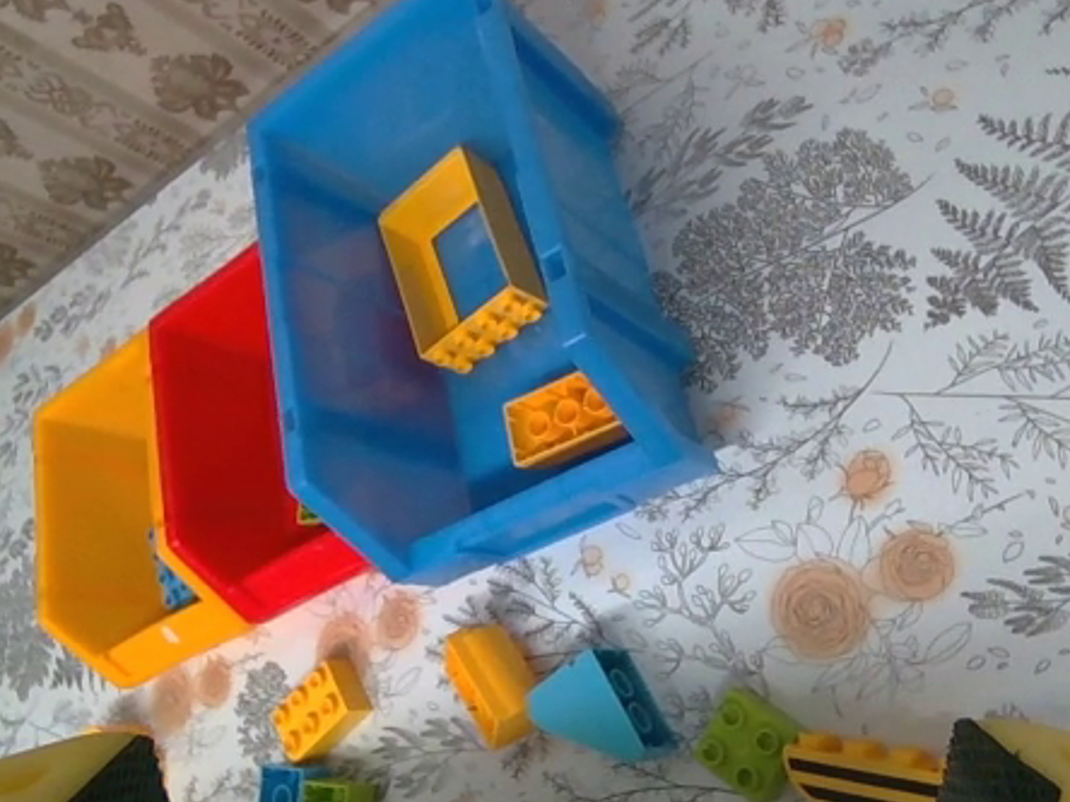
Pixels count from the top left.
Query: width of the small green brick at (741, 747)?
[1] 3.1 cm
[2] 1.5 cm
Result: 1
Query: ok so the small green brick at (741, 747) and the yellow bin at (104, 610), which one is further away from the camera in this shot
[1] the small green brick
[2] the yellow bin
Result: 2
Query: What is the longest dimension of the blue bin at (398, 458)?
[1] 25.1 cm
[2] 17.7 cm
[3] 12.5 cm
[4] 35.6 cm
Result: 1
Query: The blue bin at (398, 458) less wide than 7 cm?
[1] No
[2] Yes
Result: 1
